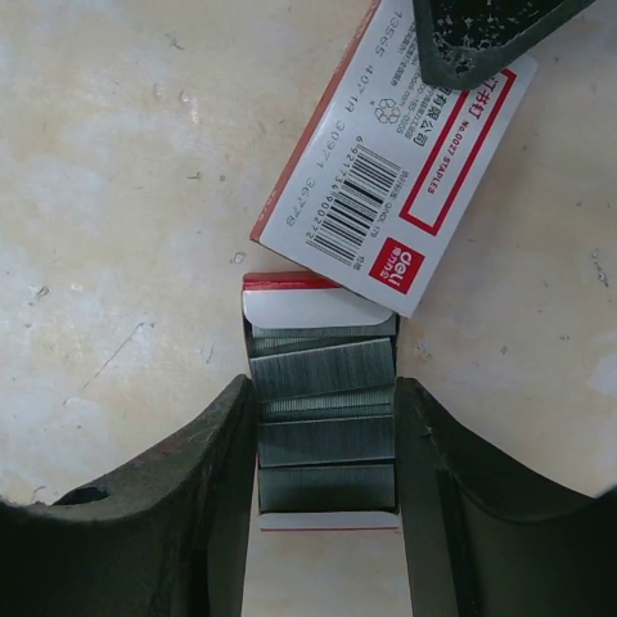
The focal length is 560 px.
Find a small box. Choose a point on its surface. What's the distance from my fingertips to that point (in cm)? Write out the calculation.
Where the fingertips would meet: at (332, 389), depth: about 14.9 cm
Small box: at (386, 166), depth: about 12.5 cm
Ahead = object depth - fingertip depth = 12.5 - 14.9 = -2.4 cm
Right of the fingertips: about 1.3 cm
Down from the fingertips: about -5.3 cm
Distance = sqrt(ahead^2 + right^2 + down^2) = sqrt((-2.4)^2 + 1.3^2 + (-5.3)^2) = 6.0 cm
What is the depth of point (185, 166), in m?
0.138
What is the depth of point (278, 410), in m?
0.144
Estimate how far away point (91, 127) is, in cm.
13.4
